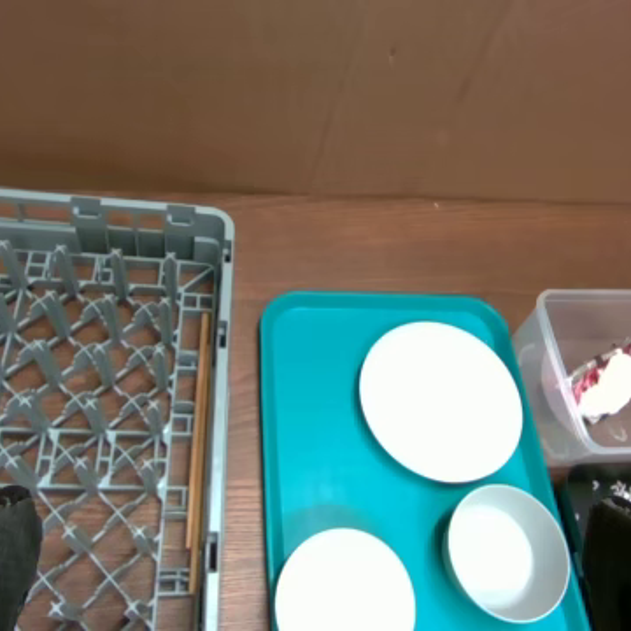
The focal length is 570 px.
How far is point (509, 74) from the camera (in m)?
0.624
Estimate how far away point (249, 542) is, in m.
0.532
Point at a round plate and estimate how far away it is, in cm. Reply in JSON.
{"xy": [439, 391], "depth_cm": 64.0}
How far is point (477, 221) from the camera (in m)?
0.797
